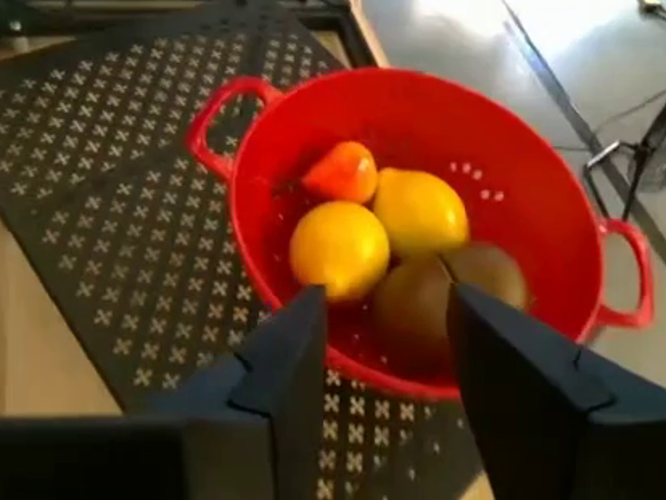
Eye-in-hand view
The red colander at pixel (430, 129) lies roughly 0.16 m from the fingertips.
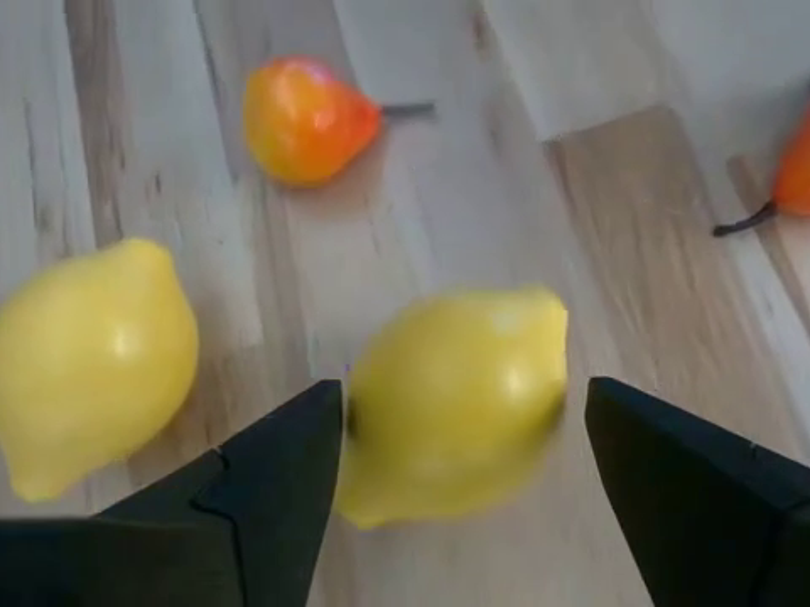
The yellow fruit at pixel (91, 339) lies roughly 0.08 m from the fingertips.
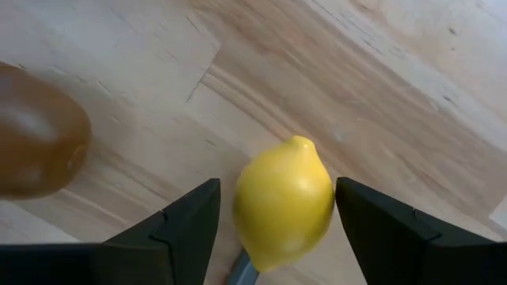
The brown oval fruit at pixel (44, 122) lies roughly 0.09 m from the fingertips.
